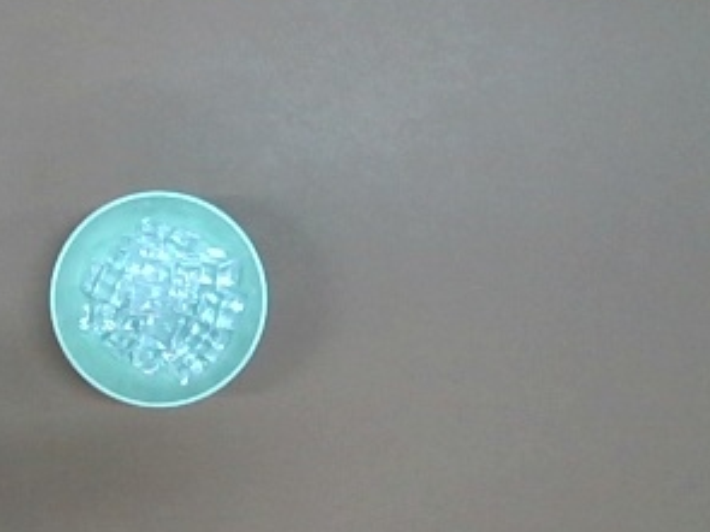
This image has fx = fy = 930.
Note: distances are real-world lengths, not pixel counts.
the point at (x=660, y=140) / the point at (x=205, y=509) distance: 39.9 cm
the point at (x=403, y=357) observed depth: 64.7 cm
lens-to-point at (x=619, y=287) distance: 66.8 cm
